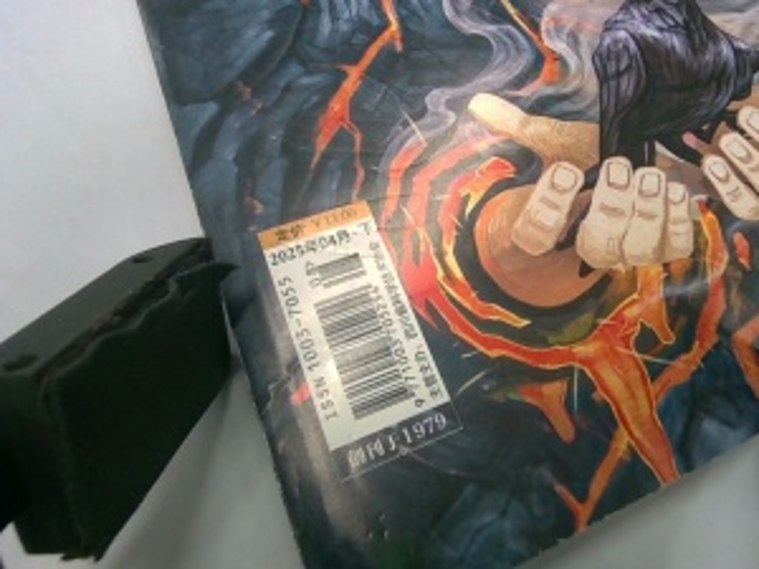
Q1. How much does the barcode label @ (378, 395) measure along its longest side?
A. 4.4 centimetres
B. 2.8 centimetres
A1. A. 4.4 centimetres

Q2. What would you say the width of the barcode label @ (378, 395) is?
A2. 1.9 centimetres

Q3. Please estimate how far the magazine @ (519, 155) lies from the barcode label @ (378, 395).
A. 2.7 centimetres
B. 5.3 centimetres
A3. B. 5.3 centimetres

